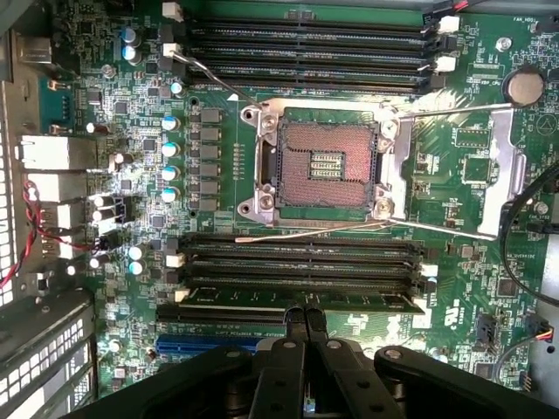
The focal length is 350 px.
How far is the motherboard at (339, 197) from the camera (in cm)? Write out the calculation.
Real size ≈ 22.4 cm
Endpoints: (90, 197), (510, 197)
Size in the image = 510 − 90 = 420 px
Distance from the camera = focal length × real size ÷ size in the image = 350 × 22.4 ÷ 420 = 18.7 cm
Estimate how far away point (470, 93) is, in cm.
20.0
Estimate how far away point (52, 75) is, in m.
0.193
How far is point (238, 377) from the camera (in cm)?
9.5
